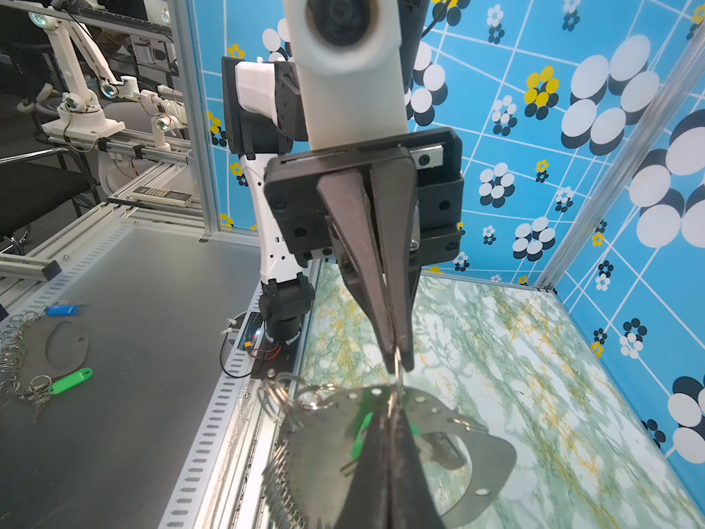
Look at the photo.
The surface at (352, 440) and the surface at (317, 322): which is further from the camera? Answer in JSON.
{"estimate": "surface at (317, 322)"}
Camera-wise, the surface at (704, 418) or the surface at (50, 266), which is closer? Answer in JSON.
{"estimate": "surface at (704, 418)"}
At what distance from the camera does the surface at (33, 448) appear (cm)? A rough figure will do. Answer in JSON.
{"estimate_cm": 45}
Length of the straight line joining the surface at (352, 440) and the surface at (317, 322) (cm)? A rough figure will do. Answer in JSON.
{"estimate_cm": 44}
